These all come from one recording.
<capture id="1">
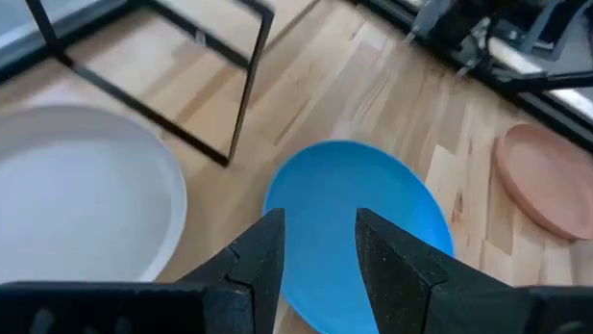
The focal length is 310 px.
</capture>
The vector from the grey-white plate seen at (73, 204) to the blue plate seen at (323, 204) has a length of 21.8 centimeters.
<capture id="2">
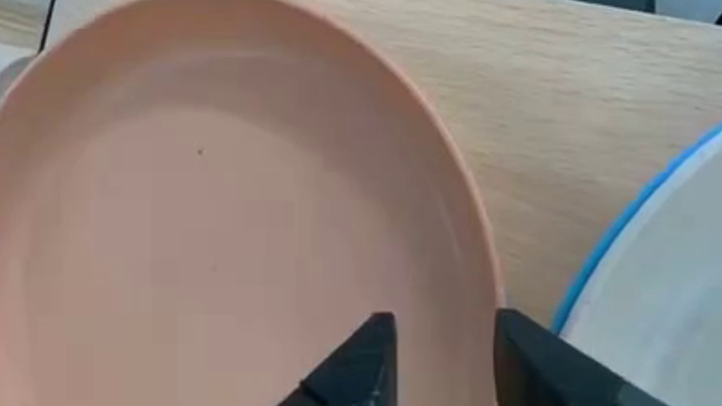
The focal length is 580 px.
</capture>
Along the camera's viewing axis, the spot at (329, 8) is 18.5 centimeters out.
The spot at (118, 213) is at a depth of 19.9 centimeters.
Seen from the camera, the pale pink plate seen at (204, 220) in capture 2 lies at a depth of 18.9 centimeters.
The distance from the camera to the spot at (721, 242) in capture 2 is 11.7 centimeters.
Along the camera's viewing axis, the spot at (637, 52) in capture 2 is 15.4 centimeters out.
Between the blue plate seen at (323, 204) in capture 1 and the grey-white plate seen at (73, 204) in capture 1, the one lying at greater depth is the blue plate.
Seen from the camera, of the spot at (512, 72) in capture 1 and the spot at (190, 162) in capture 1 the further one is the spot at (512, 72) in capture 1.
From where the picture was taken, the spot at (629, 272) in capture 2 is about 11.5 centimeters away.
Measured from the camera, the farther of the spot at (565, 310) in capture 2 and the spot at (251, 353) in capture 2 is the spot at (251, 353) in capture 2.
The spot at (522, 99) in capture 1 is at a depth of 54.2 centimeters.
